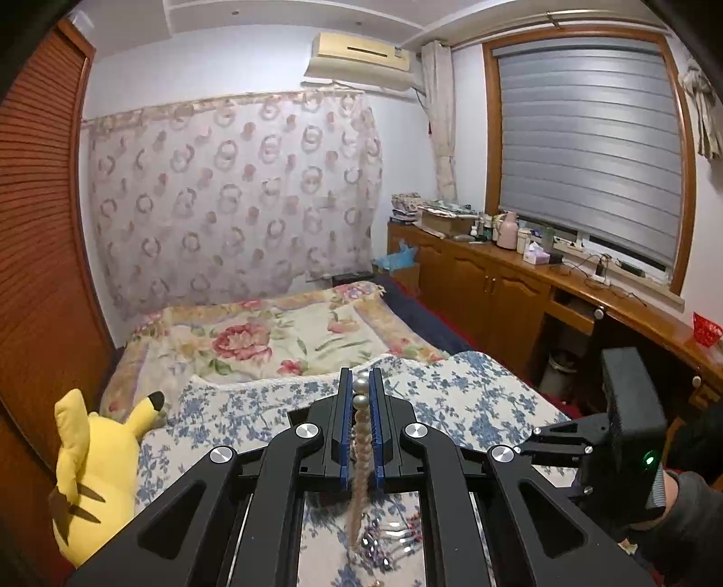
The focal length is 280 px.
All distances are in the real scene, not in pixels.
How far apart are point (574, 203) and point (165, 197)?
106.16 inches

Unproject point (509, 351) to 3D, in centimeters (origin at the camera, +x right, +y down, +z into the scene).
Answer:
(87.0, 25.8, 146.2)

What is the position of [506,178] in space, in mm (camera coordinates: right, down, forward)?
(1066, -951, 1686)

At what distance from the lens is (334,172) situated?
195.7 centimetres

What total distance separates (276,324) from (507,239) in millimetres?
1452

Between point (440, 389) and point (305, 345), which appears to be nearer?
point (440, 389)

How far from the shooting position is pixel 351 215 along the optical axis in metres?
2.150

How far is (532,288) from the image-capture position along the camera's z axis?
1.253 m

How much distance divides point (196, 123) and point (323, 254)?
4.794ft

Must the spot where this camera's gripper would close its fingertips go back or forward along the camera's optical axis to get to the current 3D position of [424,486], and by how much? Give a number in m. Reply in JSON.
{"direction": "back", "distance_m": 0.065}

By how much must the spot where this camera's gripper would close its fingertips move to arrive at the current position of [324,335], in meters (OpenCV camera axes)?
(-0.152, 0.083, 1.018)

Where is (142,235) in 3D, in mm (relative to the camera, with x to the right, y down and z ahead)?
(-1557, -514, 1471)

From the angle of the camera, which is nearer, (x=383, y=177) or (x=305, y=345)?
(x=305, y=345)

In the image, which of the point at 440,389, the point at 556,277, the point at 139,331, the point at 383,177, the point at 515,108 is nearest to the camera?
the point at 440,389

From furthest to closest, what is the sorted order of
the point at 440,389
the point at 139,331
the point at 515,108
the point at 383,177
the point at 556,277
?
the point at 383,177 > the point at 515,108 > the point at 556,277 > the point at 139,331 > the point at 440,389

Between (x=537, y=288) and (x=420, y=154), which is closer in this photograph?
(x=537, y=288)

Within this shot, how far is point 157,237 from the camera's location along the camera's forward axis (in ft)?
5.059

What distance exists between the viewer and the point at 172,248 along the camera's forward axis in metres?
1.629

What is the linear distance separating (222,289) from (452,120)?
228.0 centimetres

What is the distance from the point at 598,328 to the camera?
616mm

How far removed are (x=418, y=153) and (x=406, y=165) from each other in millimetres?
188

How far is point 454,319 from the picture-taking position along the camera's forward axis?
1842mm

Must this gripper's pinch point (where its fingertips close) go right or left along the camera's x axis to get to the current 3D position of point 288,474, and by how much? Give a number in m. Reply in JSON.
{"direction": "left", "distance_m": 0.018}

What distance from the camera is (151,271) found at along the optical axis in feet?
5.246

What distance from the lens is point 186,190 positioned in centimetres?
152.9

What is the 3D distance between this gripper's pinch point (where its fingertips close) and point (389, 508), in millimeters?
252

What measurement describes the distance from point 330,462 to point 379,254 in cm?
243.6
